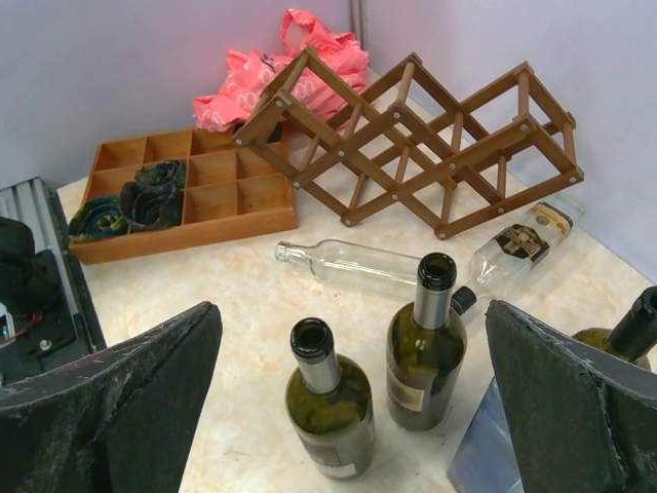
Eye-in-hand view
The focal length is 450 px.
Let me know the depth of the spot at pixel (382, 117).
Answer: 21.6 in from the camera.
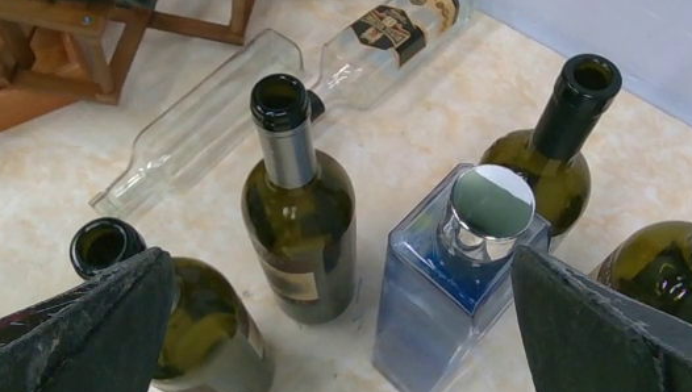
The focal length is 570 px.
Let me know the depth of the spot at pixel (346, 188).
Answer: 14.4 in from the camera.
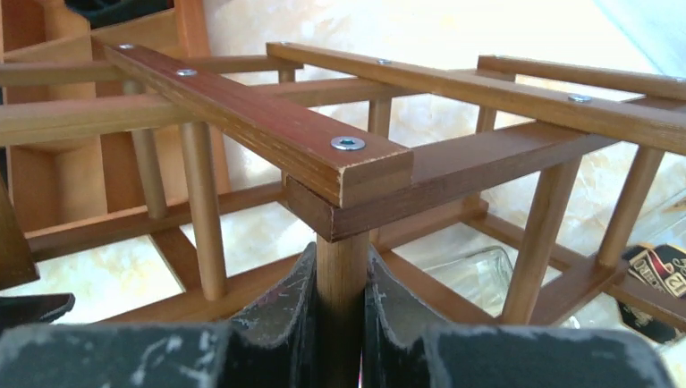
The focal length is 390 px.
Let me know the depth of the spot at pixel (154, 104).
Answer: 5.8 in from the camera.
